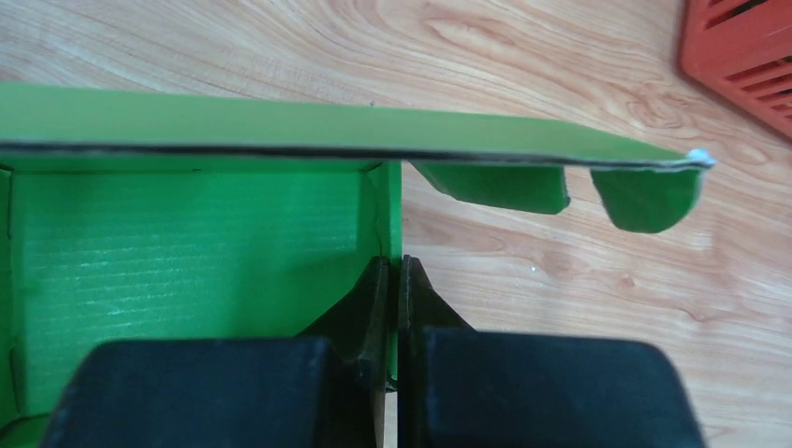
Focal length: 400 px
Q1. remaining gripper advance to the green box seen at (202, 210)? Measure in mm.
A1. 11 mm

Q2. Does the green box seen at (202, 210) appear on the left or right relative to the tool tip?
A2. left

